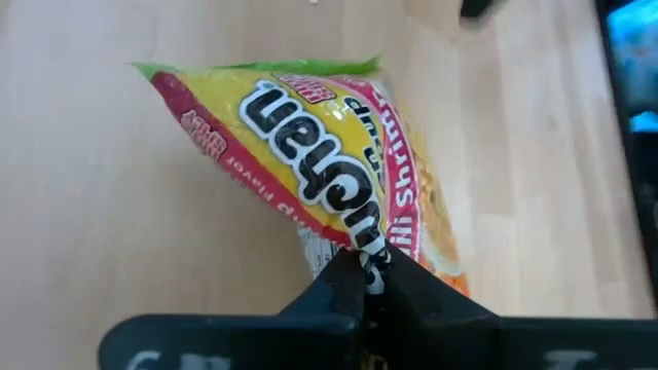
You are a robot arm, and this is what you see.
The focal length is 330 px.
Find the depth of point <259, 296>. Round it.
The depth is 15 cm.

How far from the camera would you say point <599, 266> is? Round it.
Roughly 31 cm.

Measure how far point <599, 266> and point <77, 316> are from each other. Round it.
Roughly 39 cm.

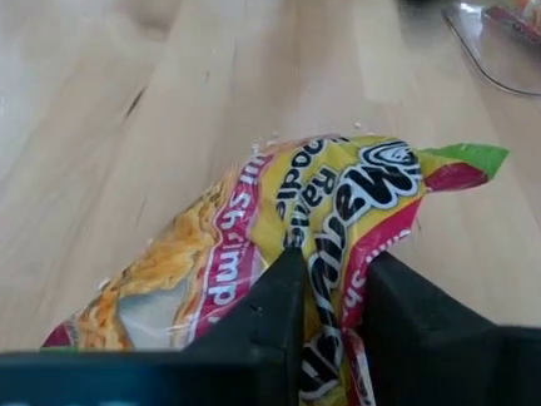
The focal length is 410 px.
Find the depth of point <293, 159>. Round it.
The depth is 12 cm.

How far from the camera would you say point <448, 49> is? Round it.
Roughly 34 cm.

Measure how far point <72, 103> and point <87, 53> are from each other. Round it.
Roughly 5 cm.

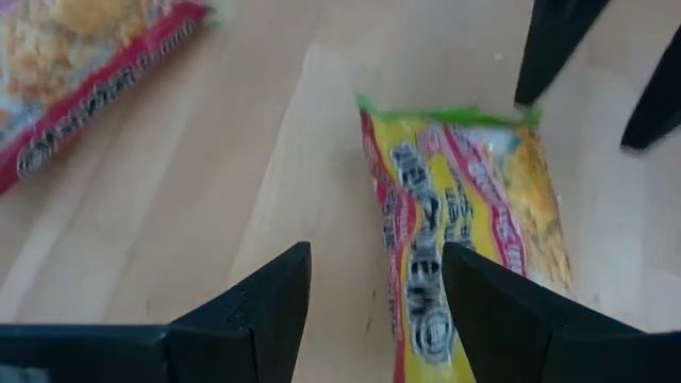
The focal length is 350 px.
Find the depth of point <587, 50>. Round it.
The depth is 25 cm.

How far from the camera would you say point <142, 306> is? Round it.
Roughly 17 cm.

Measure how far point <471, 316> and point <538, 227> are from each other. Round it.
Roughly 12 cm.

